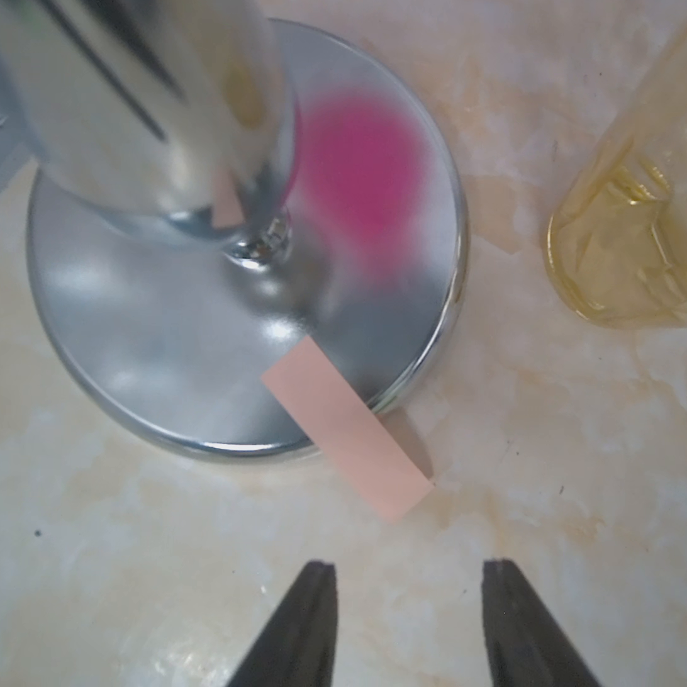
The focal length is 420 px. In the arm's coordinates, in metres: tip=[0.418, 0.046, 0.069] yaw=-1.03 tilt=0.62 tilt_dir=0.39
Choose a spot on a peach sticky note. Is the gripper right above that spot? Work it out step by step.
Peach sticky note: at (346, 432)
Spot straight below the gripper: (377, 505)
Error right in the picture ≈ -0.010 m
Error up in the picture ≈ 0.024 m
Picture right, in the arm's axes = (cos(yaw), sin(yaw)) = (cos(-1.03), sin(-1.03)) = (0.515, -0.857)
Picture up, in the arm's axes = (-sin(yaw), cos(yaw)) = (0.857, 0.515)
Move = error right · picture right + error up · picture up = -0.010 · (0.515, -0.857) + 0.024 · (0.857, 0.515) = (0.015, 0.021) m
New position = tip + move = (0.418, 0.046) + (0.015, 0.021) = (0.433, 0.067) m
Distance to move = √(0.015² + 0.021²) = 0.026 m
Lined up (within 0.02 m)? 0.026 ≥ 0.02, so no
